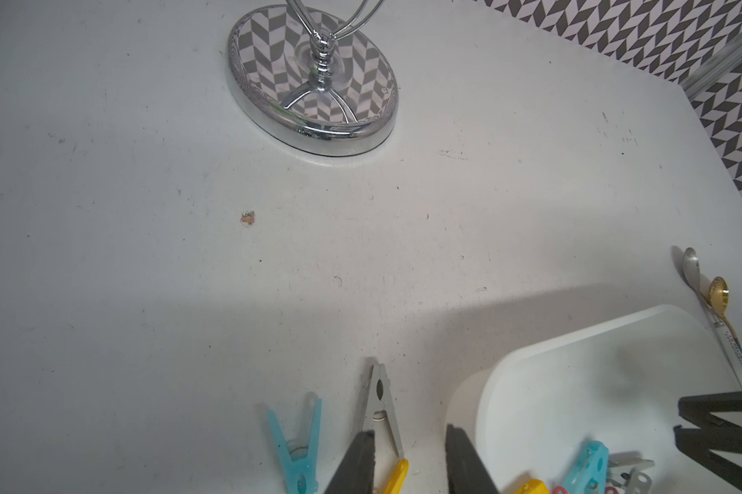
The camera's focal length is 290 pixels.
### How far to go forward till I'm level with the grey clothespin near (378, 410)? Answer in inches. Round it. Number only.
3

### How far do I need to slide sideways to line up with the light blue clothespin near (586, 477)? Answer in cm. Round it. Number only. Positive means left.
-15

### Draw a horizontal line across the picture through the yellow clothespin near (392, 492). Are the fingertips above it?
yes

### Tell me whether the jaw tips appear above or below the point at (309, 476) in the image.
above

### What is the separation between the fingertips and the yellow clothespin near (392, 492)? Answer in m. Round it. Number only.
0.11

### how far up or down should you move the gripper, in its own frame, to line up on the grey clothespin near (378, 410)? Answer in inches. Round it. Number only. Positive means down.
3

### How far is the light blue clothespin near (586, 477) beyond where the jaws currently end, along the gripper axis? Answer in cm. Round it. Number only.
6

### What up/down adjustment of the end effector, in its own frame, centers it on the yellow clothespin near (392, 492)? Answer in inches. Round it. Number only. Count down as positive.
4

